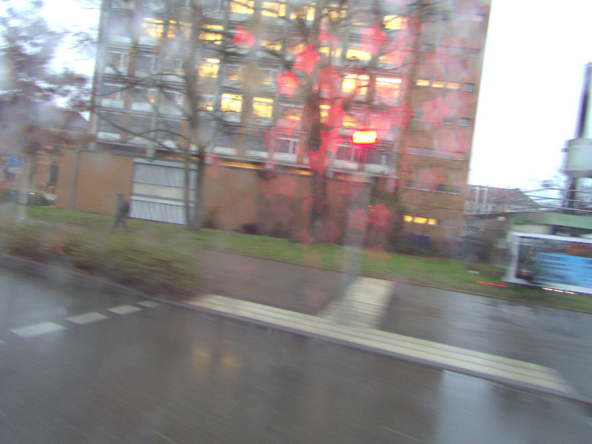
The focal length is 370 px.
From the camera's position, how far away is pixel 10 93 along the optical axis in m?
9.31

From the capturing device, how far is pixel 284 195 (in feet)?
91.2

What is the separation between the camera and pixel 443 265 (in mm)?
18066

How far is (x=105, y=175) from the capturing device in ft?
94.6

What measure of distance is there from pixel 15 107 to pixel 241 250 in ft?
26.2

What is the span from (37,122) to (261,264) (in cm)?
709

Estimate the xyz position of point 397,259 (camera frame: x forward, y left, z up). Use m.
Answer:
(18.06, -4.93, -1.79)

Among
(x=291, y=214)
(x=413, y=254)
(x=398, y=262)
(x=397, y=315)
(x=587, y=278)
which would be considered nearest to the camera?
(x=397, y=315)

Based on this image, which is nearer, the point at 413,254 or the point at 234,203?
the point at 413,254

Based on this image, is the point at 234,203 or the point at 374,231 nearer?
the point at 374,231

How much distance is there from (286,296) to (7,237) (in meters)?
7.28

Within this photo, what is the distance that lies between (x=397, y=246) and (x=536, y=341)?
16.9m

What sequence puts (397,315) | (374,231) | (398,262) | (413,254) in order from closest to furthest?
(397,315), (398,262), (413,254), (374,231)

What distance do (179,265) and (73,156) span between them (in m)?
27.7

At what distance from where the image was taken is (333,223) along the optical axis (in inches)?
1087

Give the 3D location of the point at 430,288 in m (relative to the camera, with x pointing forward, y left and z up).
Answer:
(10.79, -3.90, -1.87)

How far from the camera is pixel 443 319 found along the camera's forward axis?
750 cm

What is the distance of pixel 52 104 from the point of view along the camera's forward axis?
351 inches

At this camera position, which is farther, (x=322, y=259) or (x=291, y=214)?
(x=291, y=214)

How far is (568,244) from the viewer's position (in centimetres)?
1271

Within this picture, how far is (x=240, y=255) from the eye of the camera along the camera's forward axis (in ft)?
42.7

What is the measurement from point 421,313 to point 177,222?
79.1 ft

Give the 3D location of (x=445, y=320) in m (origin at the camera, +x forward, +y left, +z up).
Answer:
(7.42, -2.99, -1.90)
